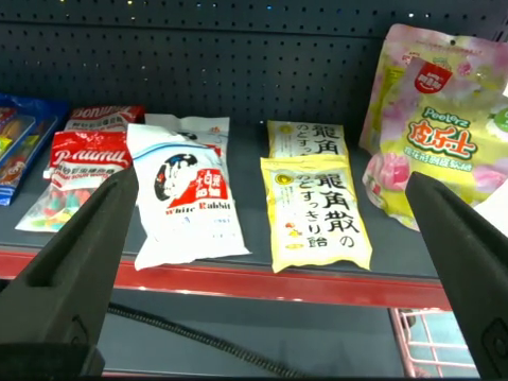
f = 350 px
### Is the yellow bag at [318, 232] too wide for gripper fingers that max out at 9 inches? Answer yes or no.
No

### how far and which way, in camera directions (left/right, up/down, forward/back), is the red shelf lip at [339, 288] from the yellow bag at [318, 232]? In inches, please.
Right by 0.9 inches, then down by 2.6 inches, then back by 0.5 inches

